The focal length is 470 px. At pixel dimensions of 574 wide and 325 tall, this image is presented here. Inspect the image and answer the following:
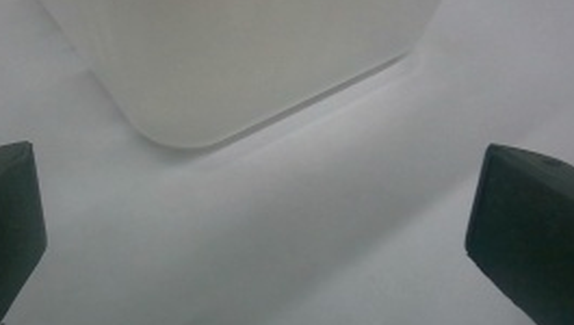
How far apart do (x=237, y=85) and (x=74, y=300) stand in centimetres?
7.6

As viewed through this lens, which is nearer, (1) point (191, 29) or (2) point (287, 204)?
(1) point (191, 29)

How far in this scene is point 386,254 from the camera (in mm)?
144

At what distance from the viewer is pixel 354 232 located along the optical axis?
0.147 m

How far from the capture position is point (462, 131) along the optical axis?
0.605 feet

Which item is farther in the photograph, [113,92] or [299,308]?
[113,92]

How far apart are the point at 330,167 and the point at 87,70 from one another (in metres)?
0.102

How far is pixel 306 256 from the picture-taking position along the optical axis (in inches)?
5.47

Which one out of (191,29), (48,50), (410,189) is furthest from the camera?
(48,50)

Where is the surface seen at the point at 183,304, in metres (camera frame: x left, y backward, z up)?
(0.028, -0.123, -0.038)

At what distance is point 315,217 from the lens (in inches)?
5.85

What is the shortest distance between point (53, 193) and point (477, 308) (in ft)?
0.426

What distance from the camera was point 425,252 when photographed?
0.146 m

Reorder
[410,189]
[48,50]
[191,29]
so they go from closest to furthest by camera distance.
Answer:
[191,29] → [410,189] → [48,50]

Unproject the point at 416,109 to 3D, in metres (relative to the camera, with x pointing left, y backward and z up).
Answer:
(-0.049, -0.189, 0.020)

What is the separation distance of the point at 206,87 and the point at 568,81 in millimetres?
161

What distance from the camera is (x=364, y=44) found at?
171mm

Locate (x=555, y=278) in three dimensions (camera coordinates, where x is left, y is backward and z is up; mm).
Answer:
(-42, -79, -18)

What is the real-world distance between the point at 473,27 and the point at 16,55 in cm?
20.4

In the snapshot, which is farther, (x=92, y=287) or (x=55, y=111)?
(x=55, y=111)

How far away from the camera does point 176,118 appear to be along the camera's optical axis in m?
0.141

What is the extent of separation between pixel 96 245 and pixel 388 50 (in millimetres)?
130

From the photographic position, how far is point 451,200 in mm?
161
